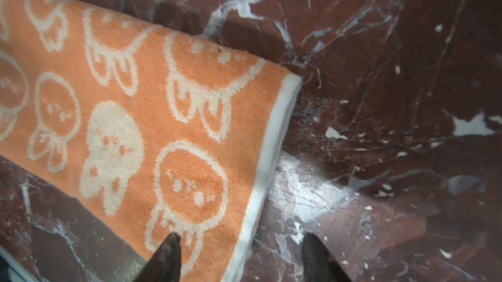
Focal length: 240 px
* **the orange towel at pixel (145, 116) sideways distance from gripper (centimetres; positive means left):** 5.2
* **the orange towel at pixel (145, 116) approach-axis distance ahead of gripper (centimetres):** 5.9
* **vertical aim offset for the orange towel at pixel (145, 116), gripper frame (centimetres; use signs: + is down):** -2.2
